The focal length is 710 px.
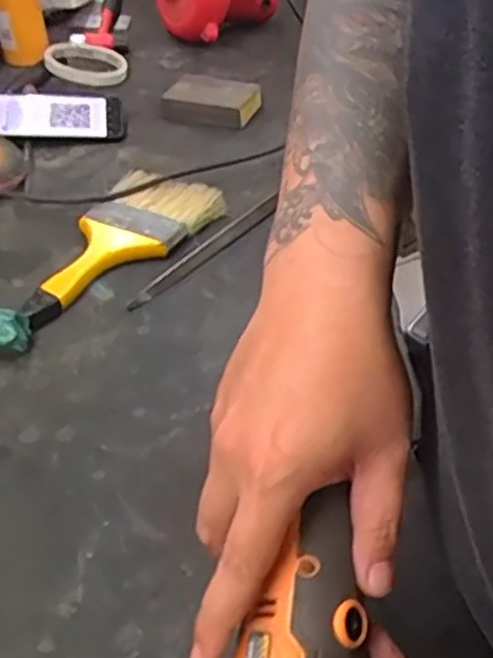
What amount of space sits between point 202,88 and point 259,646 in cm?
75.8

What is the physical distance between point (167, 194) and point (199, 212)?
44mm

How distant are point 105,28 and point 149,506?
81.3 cm

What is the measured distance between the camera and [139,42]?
107.9 cm

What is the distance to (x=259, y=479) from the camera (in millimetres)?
281

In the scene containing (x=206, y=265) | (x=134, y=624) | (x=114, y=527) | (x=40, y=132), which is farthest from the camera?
(x=40, y=132)

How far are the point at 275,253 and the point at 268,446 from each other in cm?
8.8

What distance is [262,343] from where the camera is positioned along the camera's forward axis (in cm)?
30.8

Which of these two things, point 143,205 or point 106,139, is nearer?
point 143,205

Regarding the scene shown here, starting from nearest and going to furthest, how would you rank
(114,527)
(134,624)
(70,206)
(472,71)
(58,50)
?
(472,71)
(134,624)
(114,527)
(70,206)
(58,50)

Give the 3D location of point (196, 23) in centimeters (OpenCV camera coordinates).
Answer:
(-6.7, -42.2, 100.7)

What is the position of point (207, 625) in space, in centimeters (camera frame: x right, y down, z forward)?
(-1.5, 11.8, 28.4)

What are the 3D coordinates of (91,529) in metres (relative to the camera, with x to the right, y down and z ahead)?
(-0.100, 0.131, 0.472)

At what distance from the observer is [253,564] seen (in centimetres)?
27.9

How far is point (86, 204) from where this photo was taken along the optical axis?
0.74 meters

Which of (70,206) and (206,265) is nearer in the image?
(206,265)

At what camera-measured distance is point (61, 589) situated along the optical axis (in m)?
0.44

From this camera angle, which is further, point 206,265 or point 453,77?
point 206,265

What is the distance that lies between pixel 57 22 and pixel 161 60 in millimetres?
184

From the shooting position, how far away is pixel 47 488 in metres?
0.50

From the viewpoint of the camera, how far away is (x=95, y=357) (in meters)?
0.59

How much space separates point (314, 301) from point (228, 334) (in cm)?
30.4

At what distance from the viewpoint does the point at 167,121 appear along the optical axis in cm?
87.3
